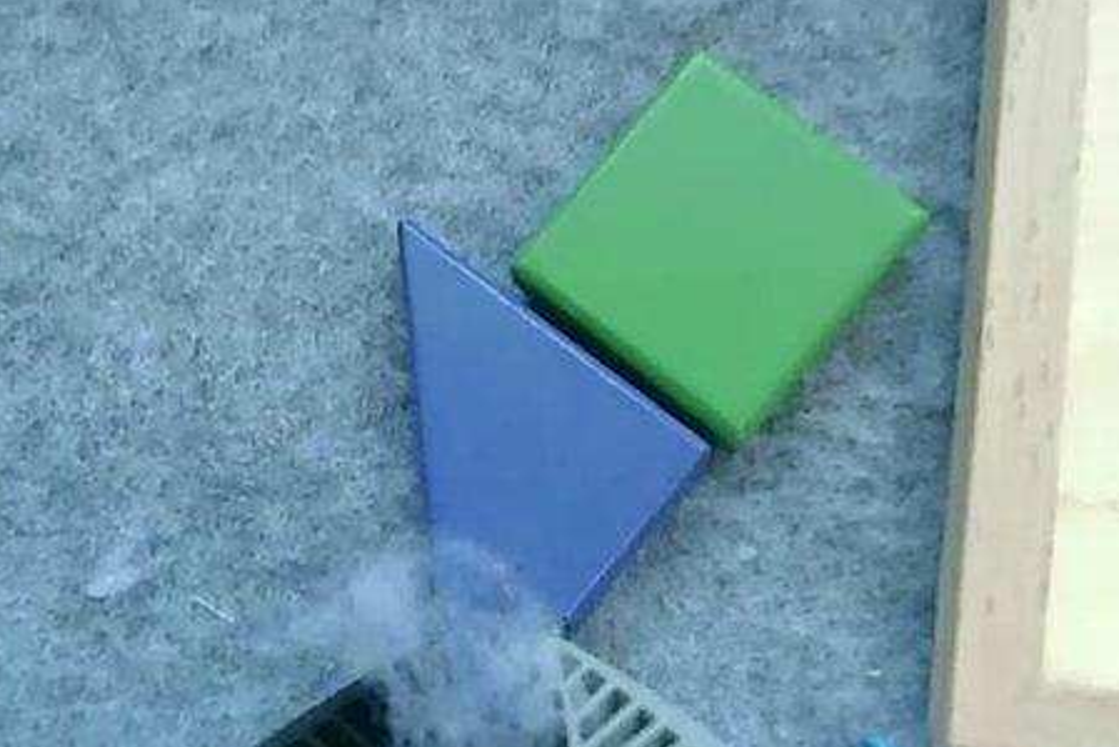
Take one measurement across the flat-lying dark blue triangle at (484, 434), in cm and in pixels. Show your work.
Real span ≈ 2.5 cm
Edge pixels: (428, 509), (560, 334)
Apparent span = √((560 - 428)² + (509 - 334)²) = 219 px
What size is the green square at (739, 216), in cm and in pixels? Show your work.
Real span ≈ 3.4 cm
Edge pixels: (622, 363), (810, 129)
Apparent span = √((810 - 622)² + (363 - 129)²) = 300 px
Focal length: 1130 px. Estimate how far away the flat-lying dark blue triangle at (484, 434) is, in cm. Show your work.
Distance from the camera = focal length × real span / apparent span = 1130 × 2.5 / 219 = 12.9 cm
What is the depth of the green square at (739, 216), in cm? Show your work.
Distance from the camera = focal length × real span / apparent span = 1130 × 3.4 / 300 = 12.8 cm
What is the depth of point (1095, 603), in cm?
12.2
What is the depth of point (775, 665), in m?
0.132
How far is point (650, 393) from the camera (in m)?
0.131
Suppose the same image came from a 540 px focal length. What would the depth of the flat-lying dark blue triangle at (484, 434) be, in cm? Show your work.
Distance from the camera = focal length × real span / apparent span = 540 × 2.5 / 219 = 6.2 cm
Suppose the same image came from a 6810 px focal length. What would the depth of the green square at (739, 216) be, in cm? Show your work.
Distance from the camera = focal length × real span / apparent span = 6810 × 3.4 / 300 = 77.2 cm
